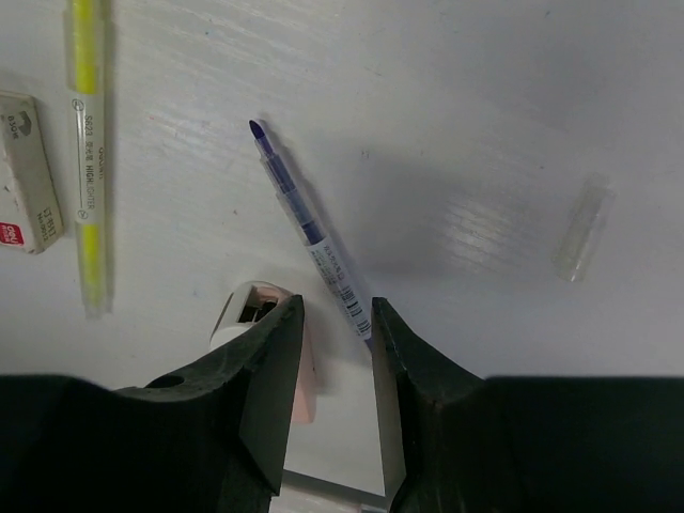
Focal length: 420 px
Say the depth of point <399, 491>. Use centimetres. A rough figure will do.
Approximately 7 centimetres
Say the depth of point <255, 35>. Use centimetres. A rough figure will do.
Approximately 12 centimetres
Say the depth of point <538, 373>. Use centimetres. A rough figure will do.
Approximately 18 centimetres
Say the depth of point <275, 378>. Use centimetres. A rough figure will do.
Approximately 9 centimetres
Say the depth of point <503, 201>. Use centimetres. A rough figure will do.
Approximately 14 centimetres
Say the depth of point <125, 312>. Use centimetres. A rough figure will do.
Approximately 18 centimetres
